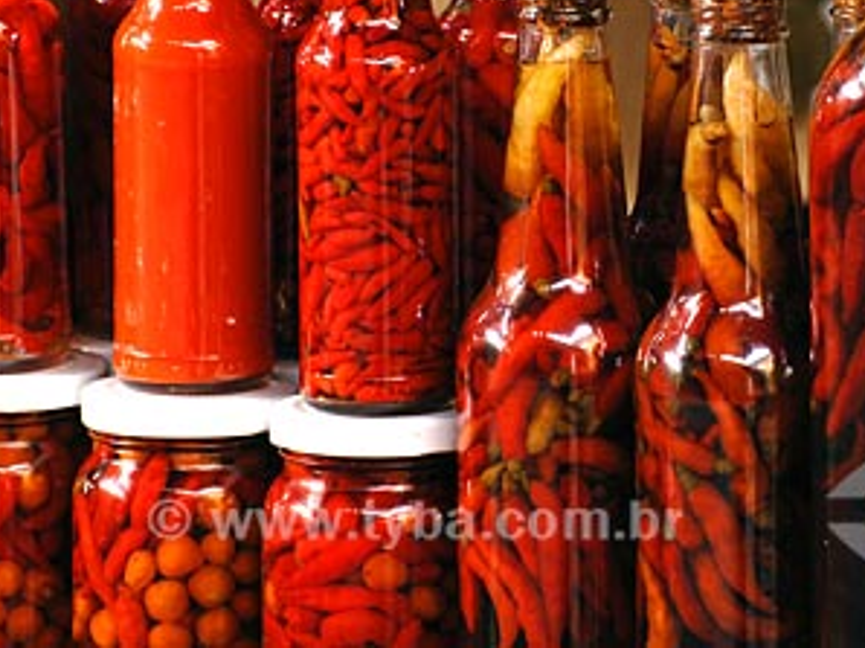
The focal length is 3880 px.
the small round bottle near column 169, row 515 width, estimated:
2 inches.
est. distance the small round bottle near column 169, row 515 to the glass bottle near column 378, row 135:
5 inches.
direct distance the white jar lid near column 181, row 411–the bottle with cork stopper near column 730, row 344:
7 inches.
